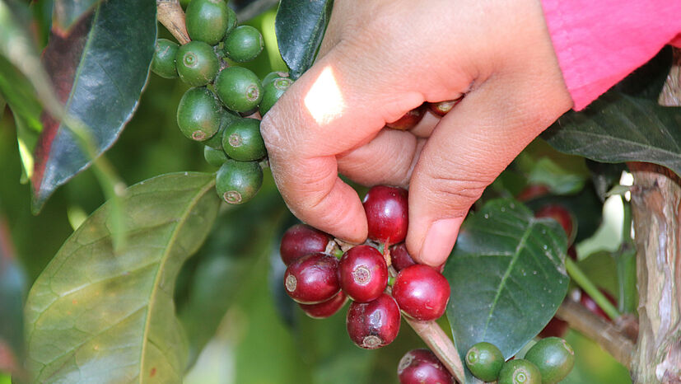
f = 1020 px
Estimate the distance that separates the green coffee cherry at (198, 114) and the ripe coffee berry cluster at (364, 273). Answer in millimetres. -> Around 60 millimetres.
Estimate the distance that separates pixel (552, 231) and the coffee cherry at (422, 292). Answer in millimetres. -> Around 63 millimetres.
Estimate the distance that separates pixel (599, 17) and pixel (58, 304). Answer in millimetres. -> Around 161 millimetres.
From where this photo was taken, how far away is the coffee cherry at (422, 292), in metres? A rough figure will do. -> Somewhere near 0.26 metres.
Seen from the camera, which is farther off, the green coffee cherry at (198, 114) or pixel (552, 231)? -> Pixel (552, 231), by depth.
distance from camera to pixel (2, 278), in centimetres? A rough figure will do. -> 20 centimetres, roughly.
